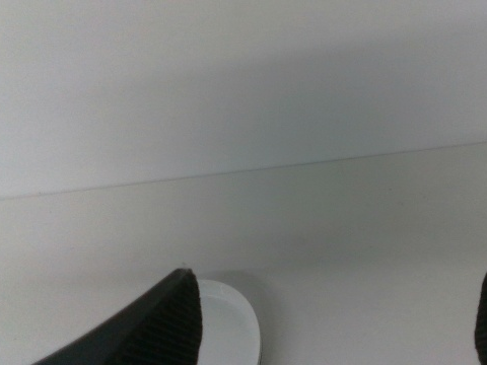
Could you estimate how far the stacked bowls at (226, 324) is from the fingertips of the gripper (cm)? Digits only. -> 41.5
